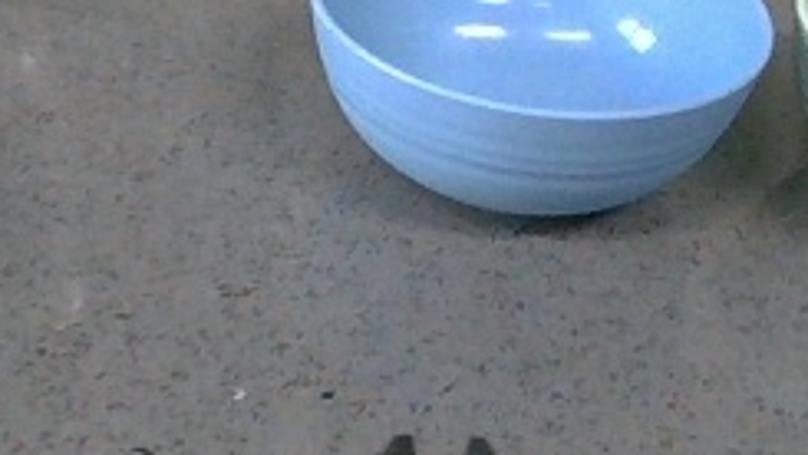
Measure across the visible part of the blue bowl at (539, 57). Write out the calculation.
Physical size ≈ 12.4 cm
Opposite edges: (321, 56), (766, 56)
Size in the image = 766 − 321 = 445 px
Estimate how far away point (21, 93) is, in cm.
43.3
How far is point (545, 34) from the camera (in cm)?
43.4
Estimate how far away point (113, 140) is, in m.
0.41
